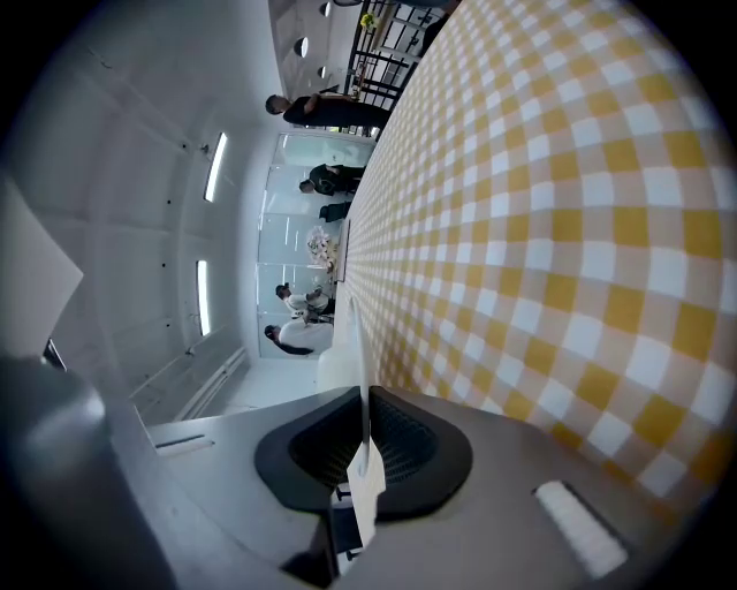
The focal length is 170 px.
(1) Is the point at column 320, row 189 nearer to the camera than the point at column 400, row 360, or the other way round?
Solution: The point at column 400, row 360.
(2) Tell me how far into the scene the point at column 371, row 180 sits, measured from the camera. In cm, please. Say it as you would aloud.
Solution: Thirty-two centimetres.
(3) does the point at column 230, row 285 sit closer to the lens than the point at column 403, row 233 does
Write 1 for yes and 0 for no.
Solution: 0
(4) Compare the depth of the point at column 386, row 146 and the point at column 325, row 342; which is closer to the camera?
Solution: The point at column 386, row 146.
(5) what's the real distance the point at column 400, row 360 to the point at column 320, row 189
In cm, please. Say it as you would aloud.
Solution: Three hundred fifty-eight centimetres.
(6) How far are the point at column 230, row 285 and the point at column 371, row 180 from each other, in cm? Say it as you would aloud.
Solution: Four hundred twenty centimetres.
